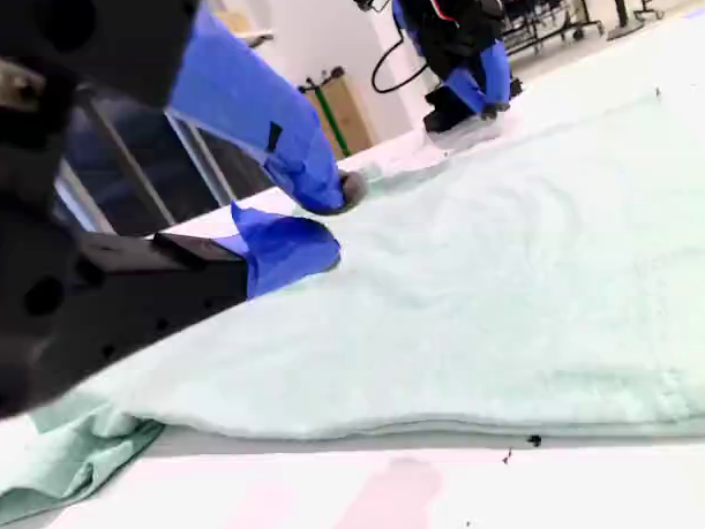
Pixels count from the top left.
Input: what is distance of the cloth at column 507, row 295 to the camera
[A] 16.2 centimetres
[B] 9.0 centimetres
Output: [A] 16.2 centimetres
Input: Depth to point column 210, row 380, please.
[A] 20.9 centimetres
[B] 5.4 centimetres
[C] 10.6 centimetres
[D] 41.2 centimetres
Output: [A] 20.9 centimetres
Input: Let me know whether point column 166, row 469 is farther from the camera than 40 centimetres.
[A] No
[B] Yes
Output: [A] No
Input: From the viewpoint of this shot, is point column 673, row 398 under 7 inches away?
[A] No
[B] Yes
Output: [B] Yes
